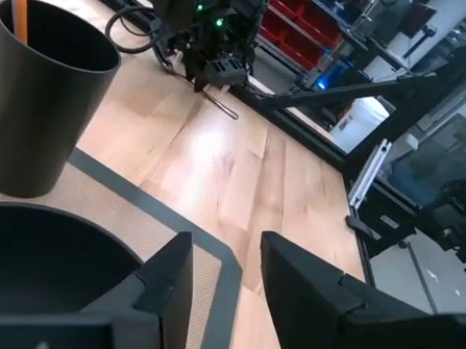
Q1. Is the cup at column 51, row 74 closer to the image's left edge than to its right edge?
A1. Yes

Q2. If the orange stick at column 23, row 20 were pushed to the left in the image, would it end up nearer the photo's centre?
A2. No

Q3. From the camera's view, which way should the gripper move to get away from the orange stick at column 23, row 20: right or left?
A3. Right

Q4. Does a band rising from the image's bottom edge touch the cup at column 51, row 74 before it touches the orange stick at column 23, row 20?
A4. Yes

